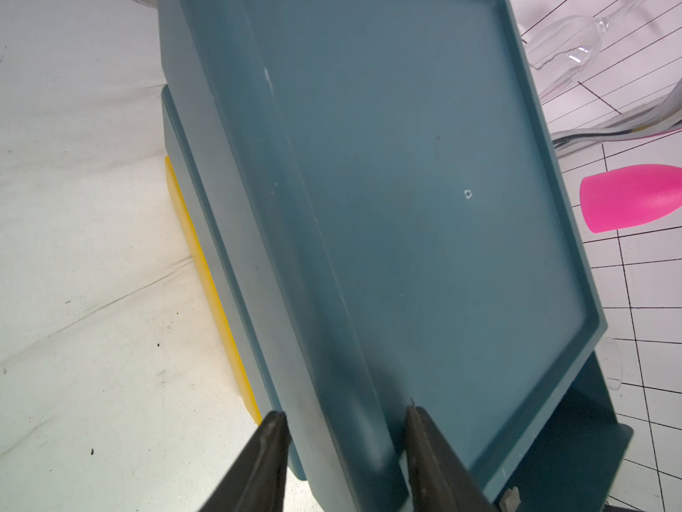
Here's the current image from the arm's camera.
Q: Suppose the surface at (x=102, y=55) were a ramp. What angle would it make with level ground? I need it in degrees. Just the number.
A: 0
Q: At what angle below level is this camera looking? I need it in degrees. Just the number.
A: 57
